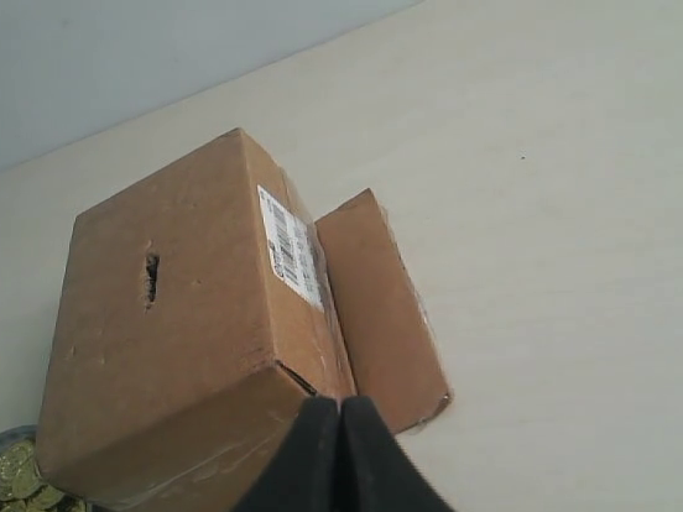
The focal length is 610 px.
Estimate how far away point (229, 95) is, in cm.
65.0
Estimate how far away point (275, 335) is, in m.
0.271
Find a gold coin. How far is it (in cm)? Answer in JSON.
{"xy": [25, 482], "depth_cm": 41.7}
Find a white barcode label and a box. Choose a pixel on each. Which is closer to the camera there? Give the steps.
White barcode label: pixel (286, 240), depth ~ 34.3 cm
Box: pixel (202, 324), depth ~ 29.3 cm
Depths: 29.3 < 34.3
Closer to the camera: box
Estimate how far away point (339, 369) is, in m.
0.324
